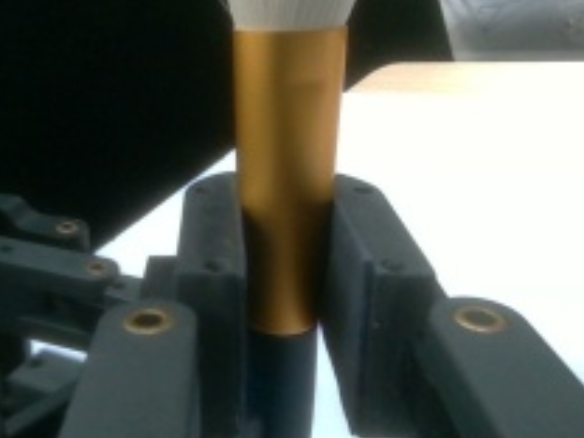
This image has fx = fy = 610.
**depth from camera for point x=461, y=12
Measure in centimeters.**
The range from the camera to point x=461, y=12 is 242.0 centimeters.

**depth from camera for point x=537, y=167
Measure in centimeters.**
The range from the camera to point x=537, y=167 is 37.2 centimeters.

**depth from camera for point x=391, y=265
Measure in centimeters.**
The range from the camera to point x=391, y=265 is 7.7 centimeters.

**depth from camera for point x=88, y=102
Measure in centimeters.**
The range from the camera to point x=88, y=102 is 115.0 centimeters.

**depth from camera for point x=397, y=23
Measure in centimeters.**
The range from the camera to point x=397, y=23 is 134.8 centimeters.

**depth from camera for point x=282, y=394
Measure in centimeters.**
The range from the camera to point x=282, y=394 is 10.2 centimeters.

